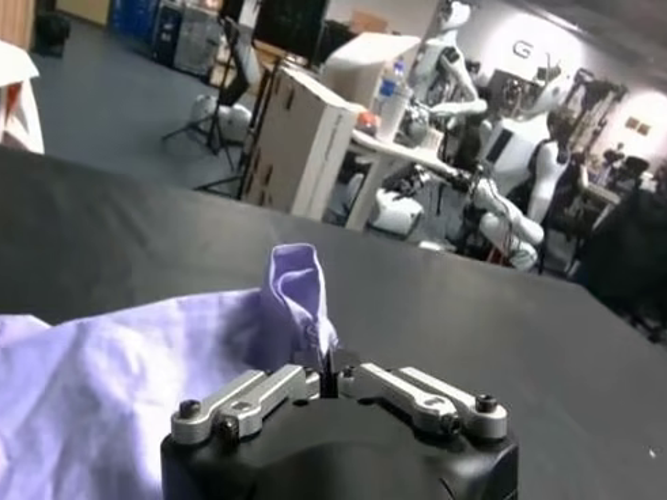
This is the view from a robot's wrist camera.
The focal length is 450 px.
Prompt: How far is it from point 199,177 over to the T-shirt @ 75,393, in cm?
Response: 271.4 cm

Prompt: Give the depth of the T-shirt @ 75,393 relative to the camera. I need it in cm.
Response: 23.7 cm

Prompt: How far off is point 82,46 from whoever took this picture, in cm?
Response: 475.8 cm

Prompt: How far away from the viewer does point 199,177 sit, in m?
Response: 2.797 m

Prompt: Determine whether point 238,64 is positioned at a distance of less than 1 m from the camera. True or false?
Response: False

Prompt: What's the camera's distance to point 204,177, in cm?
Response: 283.6 cm

